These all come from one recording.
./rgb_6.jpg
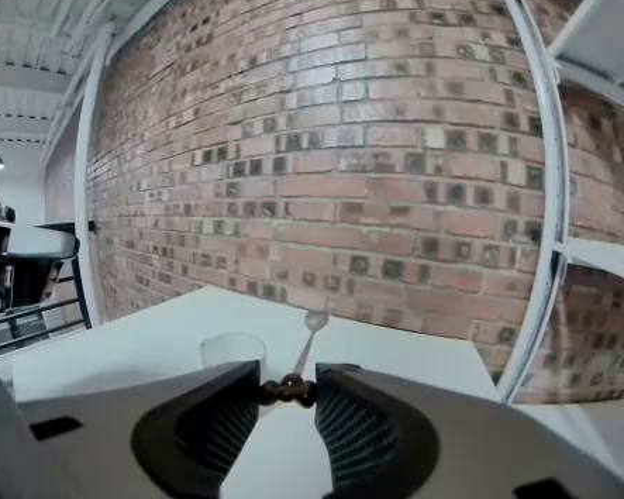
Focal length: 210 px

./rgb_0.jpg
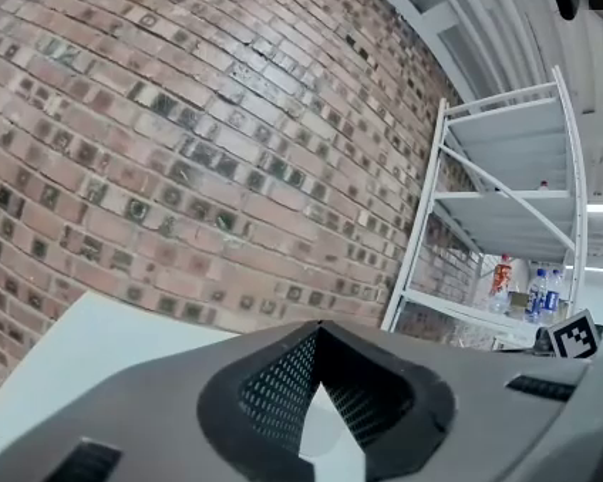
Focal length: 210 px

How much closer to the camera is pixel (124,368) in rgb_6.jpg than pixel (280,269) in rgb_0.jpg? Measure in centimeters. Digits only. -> 35.2
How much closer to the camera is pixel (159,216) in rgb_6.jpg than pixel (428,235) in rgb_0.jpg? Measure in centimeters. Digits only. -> 15.9
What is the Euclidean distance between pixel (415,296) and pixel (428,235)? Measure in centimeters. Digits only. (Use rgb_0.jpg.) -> 35.7
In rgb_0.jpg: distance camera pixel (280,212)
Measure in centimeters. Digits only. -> 58.2
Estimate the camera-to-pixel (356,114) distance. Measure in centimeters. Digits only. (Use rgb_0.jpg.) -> 65.3
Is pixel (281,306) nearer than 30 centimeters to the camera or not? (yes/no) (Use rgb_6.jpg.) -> no
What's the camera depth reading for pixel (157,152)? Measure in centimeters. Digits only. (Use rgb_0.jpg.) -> 41.9
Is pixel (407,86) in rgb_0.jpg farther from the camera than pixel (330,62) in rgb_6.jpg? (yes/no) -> yes
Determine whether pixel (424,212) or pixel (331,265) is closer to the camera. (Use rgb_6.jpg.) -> pixel (424,212)
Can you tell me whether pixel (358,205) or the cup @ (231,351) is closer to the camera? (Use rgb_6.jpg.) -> cup @ (231,351)
